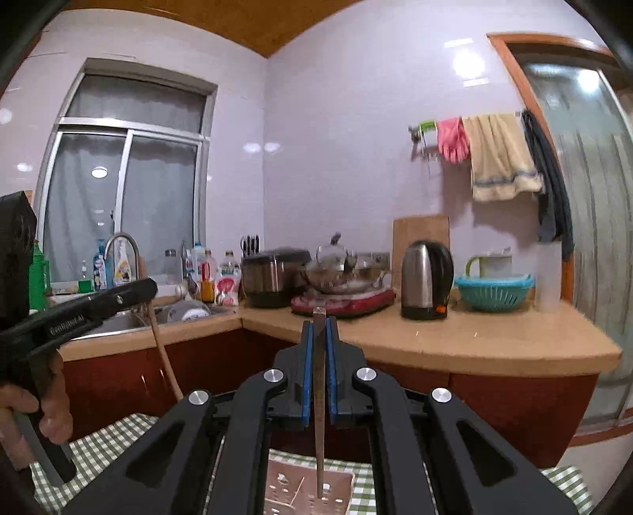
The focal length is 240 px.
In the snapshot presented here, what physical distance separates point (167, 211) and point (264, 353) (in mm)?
1139

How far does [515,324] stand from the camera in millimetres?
465

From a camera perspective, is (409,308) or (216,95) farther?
(216,95)

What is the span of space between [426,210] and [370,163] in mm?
372

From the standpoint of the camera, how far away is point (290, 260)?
3.281 ft

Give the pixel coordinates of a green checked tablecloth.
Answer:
(118, 432)

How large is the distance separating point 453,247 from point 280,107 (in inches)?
60.23

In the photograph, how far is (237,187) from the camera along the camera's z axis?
1.501 metres

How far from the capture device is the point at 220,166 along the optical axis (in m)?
1.400

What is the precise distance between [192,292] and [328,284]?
734 mm

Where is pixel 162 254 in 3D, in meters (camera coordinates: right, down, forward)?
(-0.967, -0.081, 1.274)

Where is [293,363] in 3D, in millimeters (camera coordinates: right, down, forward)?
(-10, 36, 86)

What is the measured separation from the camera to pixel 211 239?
1362mm

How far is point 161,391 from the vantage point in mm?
585

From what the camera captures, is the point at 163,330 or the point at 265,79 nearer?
the point at 163,330

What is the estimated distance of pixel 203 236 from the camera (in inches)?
53.04

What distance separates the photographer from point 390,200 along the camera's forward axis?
1065 mm

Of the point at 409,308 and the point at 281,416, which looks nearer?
the point at 281,416
